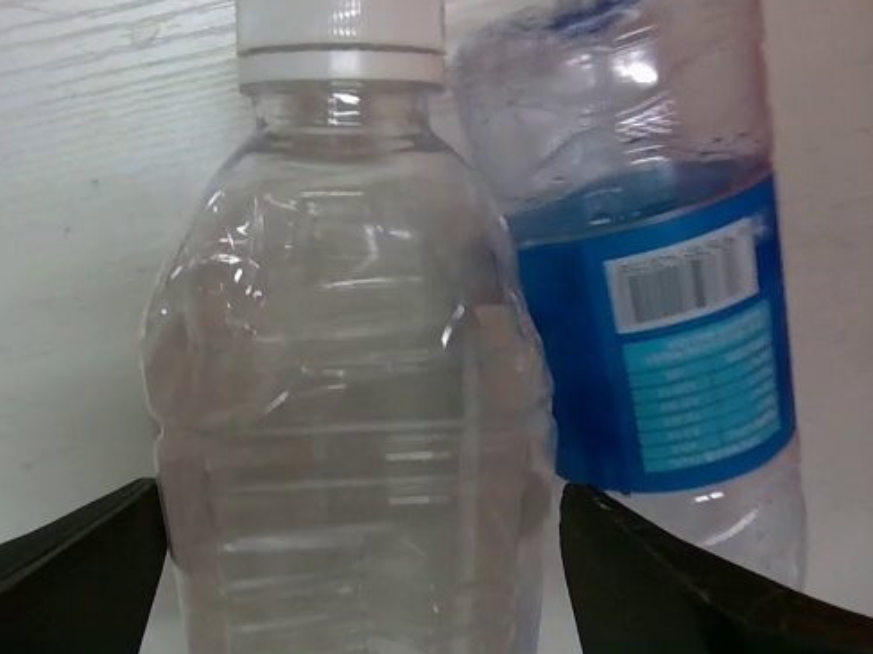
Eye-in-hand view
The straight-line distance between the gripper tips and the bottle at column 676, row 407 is 7.3 centimeters.
